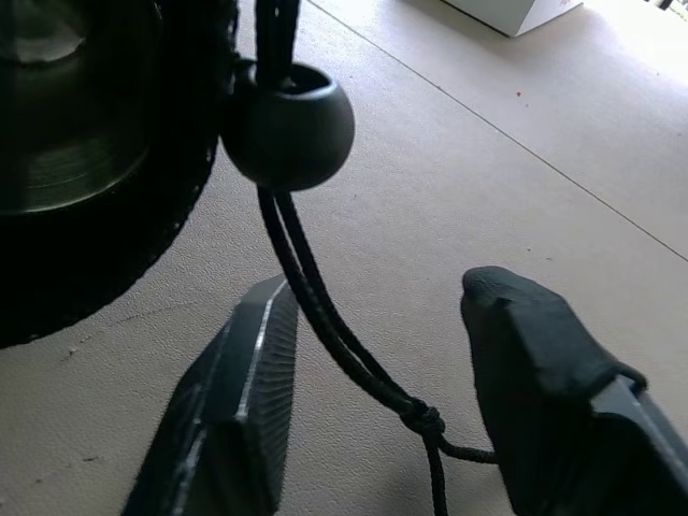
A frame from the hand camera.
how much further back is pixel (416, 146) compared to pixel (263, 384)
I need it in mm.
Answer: 113 mm
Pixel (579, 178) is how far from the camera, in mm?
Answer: 192 mm
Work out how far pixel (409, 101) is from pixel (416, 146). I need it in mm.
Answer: 34 mm
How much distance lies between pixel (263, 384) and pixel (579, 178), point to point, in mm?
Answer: 184 mm
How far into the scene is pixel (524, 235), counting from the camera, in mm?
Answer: 159 mm
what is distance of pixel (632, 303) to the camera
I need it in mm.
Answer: 147 mm
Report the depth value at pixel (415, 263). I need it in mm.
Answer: 139 mm
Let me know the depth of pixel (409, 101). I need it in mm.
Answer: 201 mm
